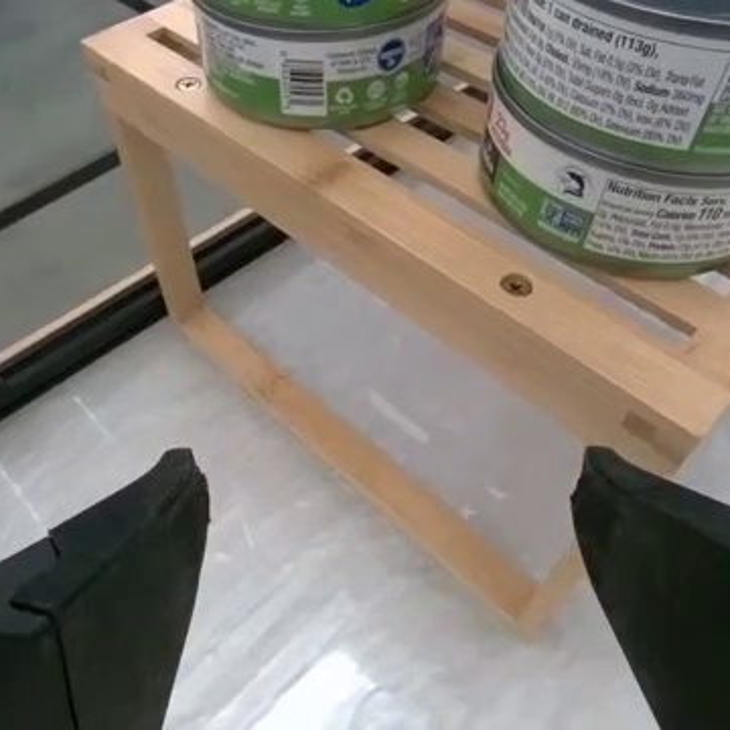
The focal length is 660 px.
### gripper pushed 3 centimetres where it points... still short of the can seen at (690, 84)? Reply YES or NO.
YES.

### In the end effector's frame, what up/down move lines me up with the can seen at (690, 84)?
6.5 centimetres up.

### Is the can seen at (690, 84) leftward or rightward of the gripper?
Right.

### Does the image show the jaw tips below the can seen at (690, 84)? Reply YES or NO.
YES.

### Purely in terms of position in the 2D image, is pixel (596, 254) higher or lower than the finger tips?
Higher.

